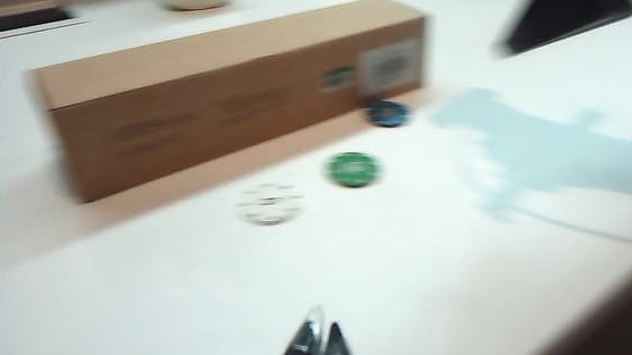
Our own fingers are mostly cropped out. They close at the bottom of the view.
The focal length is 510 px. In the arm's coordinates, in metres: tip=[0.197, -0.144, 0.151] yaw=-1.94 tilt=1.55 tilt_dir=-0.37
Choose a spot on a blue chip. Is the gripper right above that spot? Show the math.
Blue chip: pixel (384, 112)
Where the gripper would land: below the image
Gap right in the image ≈ 0.016 m
Gap up in the image ≈ 0.311 m
Image right, in the arm's axes = (cos(yaw), sin(yaw)) = (cos(-1.94), sin(-1.94)) = (-0.361, -0.933)
Image up, in the arm's axes = (-sin(yaw), cos(yaw)) = (0.933, -0.361)
Move = gap right * image right + gap up * image up = 0.016 * (-0.361, -0.933) + 0.311 * (0.933, -0.361) = (0.284, -0.127) m
Goal = tip + move = (0.197, -0.144) + (0.284, -0.127) = (0.481, -0.271) m
Length of the move = sqrt(0.284^2 + (-0.127)^2) = 0.311 m
Lined up (within 0.02 m)? 0.311 >= 0.02, so no
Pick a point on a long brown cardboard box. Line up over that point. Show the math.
Long brown cardboard box: pixel (146, 112)
Where the gripper would land: below the image
Gap right in the image ≈ -0.131 m
Gap up in the image ≈ 0.220 m
Image right, in the arm's axes = (cos(yaw), sin(yaw)) = (cos(-1.94), sin(-1.94)) = (-0.361, -0.933)
Image up, in the arm's axes = (-sin(yaw), cos(yaw)) = (0.933, -0.361)
Move = gap right * image right + gap up * image up = -0.131 * (-0.361, -0.933) + 0.220 * (0.933, -0.361) = (0.253, 0.043) m
Goal = tip + move = (0.197, -0.144) + (0.253, 0.043) = (0.450, -0.101) m
Length of the move = sqrt(0.253^2 + 0.043^2) = 0.257 m
Already lined up (within 0.02 m)? 0.257 >= 0.02, so no
